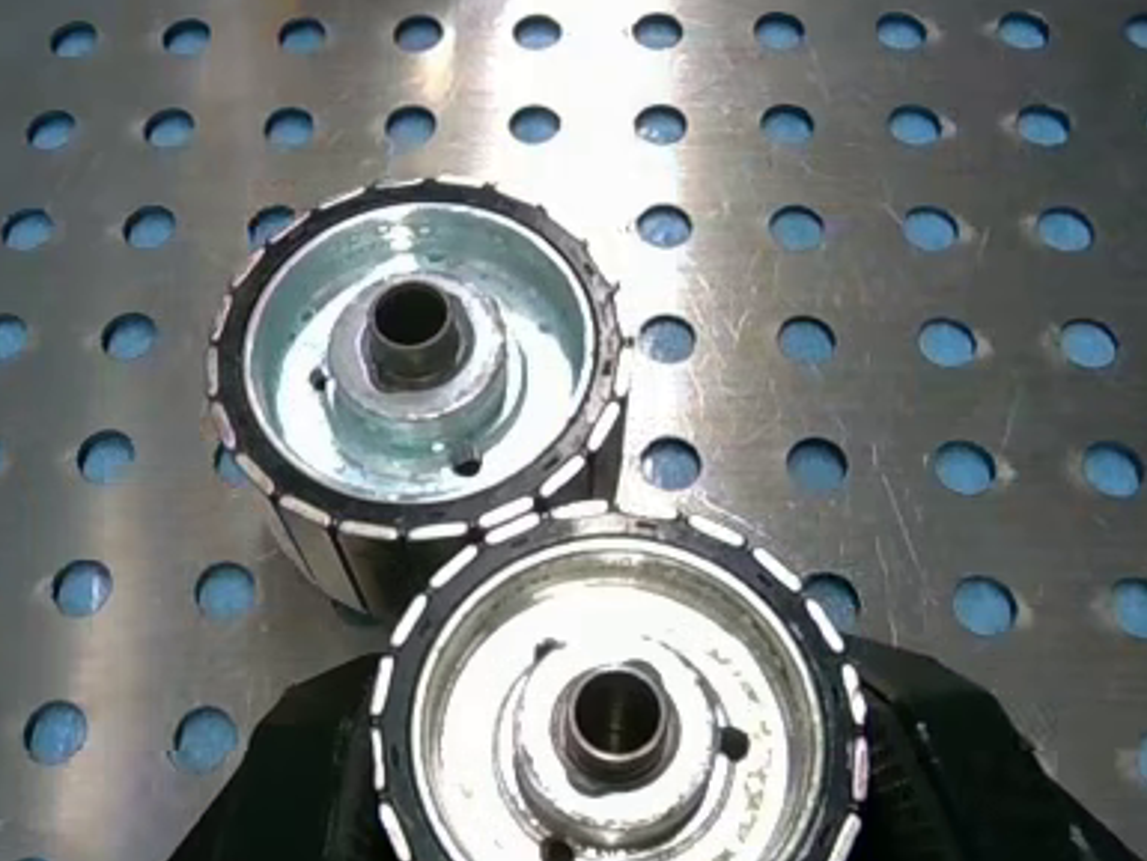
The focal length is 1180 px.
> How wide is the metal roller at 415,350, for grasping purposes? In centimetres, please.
3.6 centimetres
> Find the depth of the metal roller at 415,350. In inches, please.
4.0 inches
